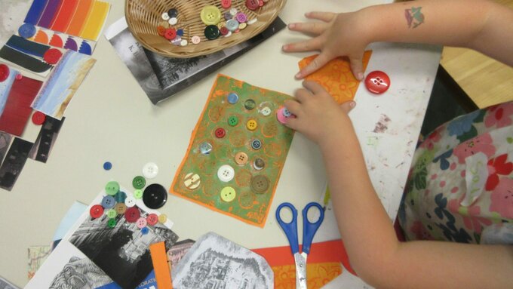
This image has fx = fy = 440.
Camera-to-floral patterned dress range? Tell me briefly.
About 56.8 cm from the camera.
Camera-to-spot at pixel <141, 192> range? Tell me briefly.
About 57.9 cm from the camera.
Camera-to-scissors handle at <290, 226> range? Tell me briefly.
About 54.9 cm from the camera.
Camera-to-spot at pixel <32, 139> range? Tell me briefly.
About 61.9 cm from the camera.
Camera-to-spot at pixel <35, 106> range? Tell me briefly.
About 62.8 cm from the camera.
Camera-to-spot at pixel <63, 58> range? Tell me briefly.
About 64.3 cm from the camera.
